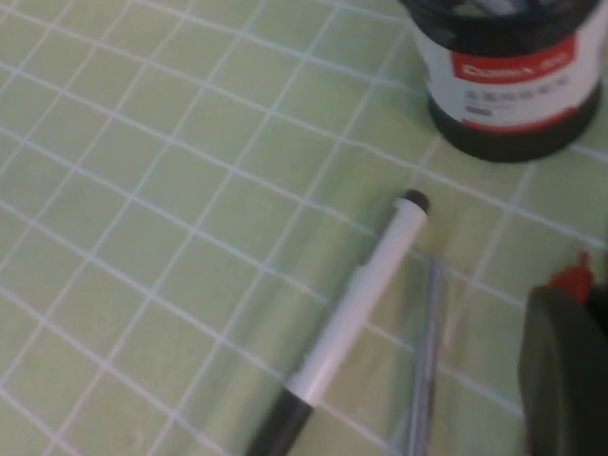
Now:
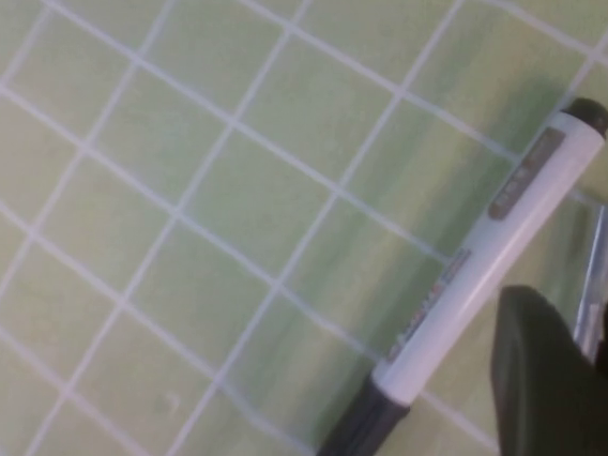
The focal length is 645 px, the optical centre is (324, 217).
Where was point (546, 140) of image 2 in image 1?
[391, 215]
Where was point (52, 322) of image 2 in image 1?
[50, 389]
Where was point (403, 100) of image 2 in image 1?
[304, 206]
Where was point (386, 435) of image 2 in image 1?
[296, 428]
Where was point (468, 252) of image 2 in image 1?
[347, 288]
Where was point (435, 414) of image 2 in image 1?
[333, 415]
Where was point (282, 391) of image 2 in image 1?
[222, 415]
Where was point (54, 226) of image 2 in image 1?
[58, 318]
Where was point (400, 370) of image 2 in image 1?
[304, 376]
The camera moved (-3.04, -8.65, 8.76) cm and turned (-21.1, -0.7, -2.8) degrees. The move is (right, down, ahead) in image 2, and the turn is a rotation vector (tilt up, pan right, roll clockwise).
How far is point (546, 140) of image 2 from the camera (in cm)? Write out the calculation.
Same point in image 1: (391, 215)
Lens distortion: small
Corrected for the turn = (391, 215) rotated by (21.1, 0.7, 2.8) degrees = (410, -30)
Disparity in y = -30 - 140 = -170 px
Pixels from centre = -30 - 217 = -247 px
Depth = (focal length * move down - pixels from centre * move ahead) / disparity = (645 * (-8.65) - (-247) * 8.76) / (-170) = (-5579.25 - (-2163.72)) / (-170) = -3415.53 / (-170) = 20.1 cm
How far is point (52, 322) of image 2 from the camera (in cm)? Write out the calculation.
Same point in image 1: (50, 389)
Lens distortion: small
Corrected for the turn = (50, 389) rotated by (21.1, 0.7, 2.8) degrees = (64, 134)
Disparity in y = 134 - 322 = -188 px
Pixels from centre = 134 - 217 = -83 px
Depth = (focal length * move down - pixels from centre * move ahead) / disparity = (645 * (-8.65) - (-83) * 8.76) / (-188) = (-5579.25 - (-727.08)) / (-188) = -4852.17 / (-188) = 25.8 cm
